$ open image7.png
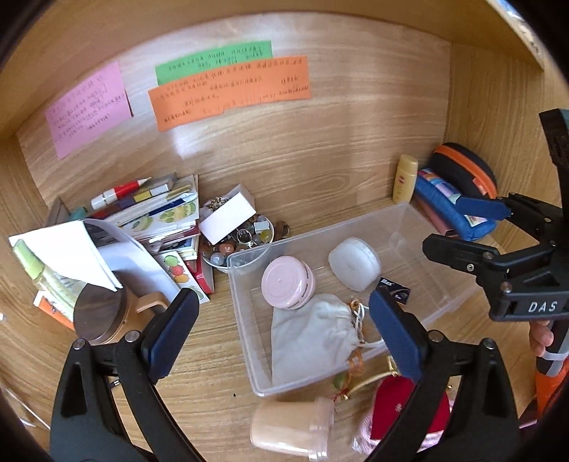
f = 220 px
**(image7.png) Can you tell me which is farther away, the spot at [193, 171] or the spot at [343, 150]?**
The spot at [343, 150].

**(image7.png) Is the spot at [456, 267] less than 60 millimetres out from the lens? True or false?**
False.

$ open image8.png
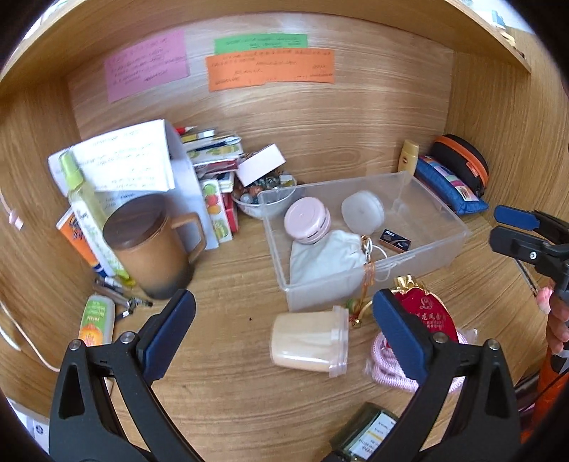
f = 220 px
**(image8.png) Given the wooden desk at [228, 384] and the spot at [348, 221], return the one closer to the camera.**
The wooden desk at [228, 384].

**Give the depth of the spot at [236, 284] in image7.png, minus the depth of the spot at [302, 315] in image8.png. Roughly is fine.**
44 millimetres.

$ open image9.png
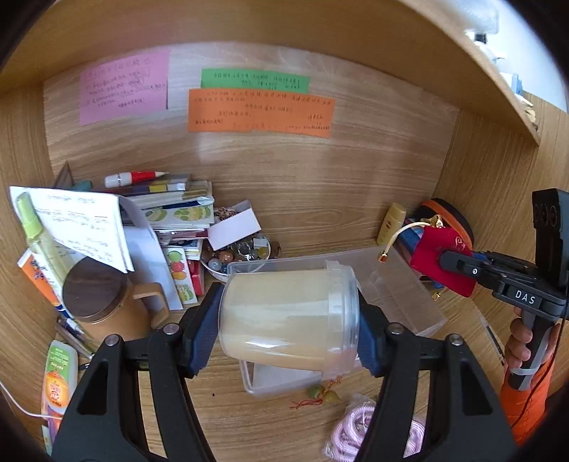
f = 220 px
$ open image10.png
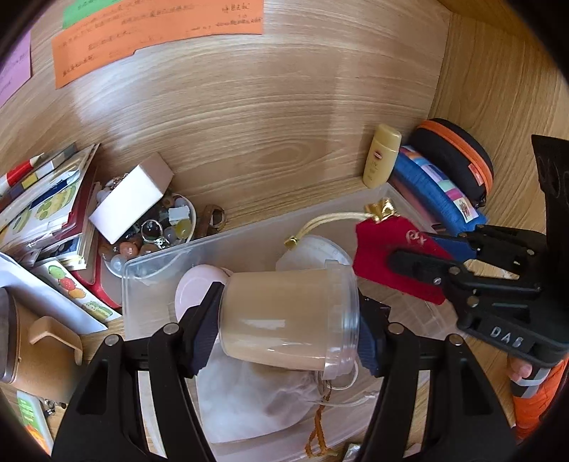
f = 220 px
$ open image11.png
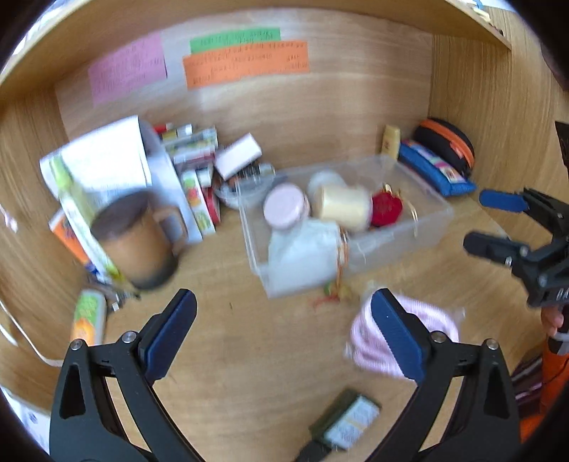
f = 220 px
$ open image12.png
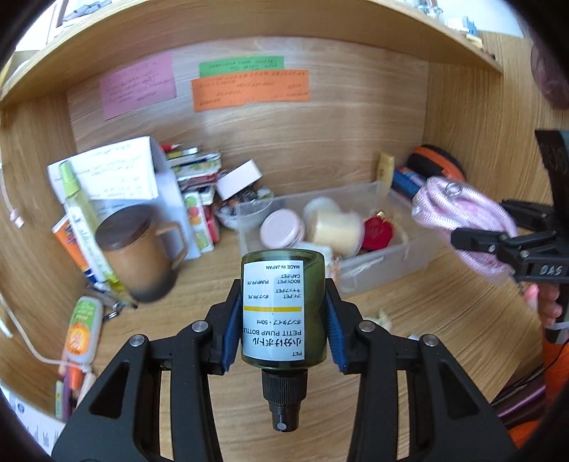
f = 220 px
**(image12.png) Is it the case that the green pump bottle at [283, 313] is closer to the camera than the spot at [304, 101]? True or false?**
True.

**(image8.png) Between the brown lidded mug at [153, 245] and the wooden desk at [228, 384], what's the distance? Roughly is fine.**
167 millimetres.

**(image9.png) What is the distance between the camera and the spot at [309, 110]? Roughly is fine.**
284 millimetres.

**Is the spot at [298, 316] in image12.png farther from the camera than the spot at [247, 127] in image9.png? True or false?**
False.

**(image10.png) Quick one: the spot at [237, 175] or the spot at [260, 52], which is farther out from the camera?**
The spot at [237, 175].

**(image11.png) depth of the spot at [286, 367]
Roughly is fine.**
188 millimetres.

